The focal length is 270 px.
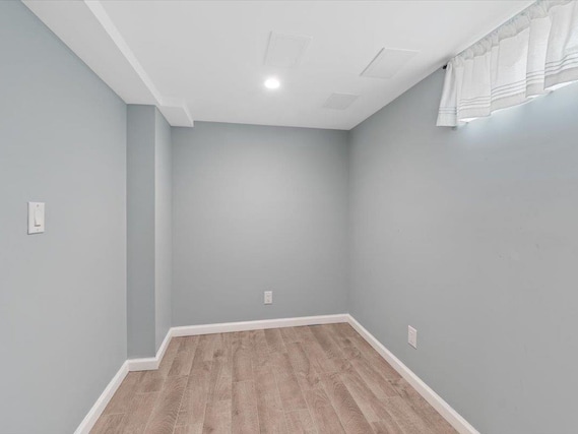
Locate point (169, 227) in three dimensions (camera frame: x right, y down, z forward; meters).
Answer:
(-1.23, 0.10, 2.65)

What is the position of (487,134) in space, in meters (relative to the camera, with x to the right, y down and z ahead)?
(1.07, -0.45, 1.49)

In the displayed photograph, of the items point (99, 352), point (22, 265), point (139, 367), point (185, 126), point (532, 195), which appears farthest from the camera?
point (185, 126)

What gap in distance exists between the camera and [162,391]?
1907 mm

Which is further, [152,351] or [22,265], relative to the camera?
[152,351]

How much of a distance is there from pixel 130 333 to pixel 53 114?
1.73 meters

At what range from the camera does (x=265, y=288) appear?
2977 millimetres

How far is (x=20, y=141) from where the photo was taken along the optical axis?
1.04 m

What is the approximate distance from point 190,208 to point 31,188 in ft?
5.54

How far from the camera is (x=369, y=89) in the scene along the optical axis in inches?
85.0

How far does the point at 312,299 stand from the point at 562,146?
2473 mm

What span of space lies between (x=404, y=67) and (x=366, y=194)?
4.13 feet

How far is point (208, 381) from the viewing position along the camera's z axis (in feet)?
6.67

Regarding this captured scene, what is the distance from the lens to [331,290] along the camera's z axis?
3171 millimetres

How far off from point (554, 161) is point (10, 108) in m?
2.24

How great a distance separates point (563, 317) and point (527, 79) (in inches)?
41.0

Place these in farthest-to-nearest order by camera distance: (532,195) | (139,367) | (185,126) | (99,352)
(185,126) > (139,367) > (99,352) > (532,195)

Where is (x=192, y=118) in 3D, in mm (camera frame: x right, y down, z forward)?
(-1003, -1016, 2686)

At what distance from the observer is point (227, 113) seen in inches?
102

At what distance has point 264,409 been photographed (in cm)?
177

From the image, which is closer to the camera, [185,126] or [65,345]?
[65,345]

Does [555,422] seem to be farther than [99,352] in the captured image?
No

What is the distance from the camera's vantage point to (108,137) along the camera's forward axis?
1792 millimetres
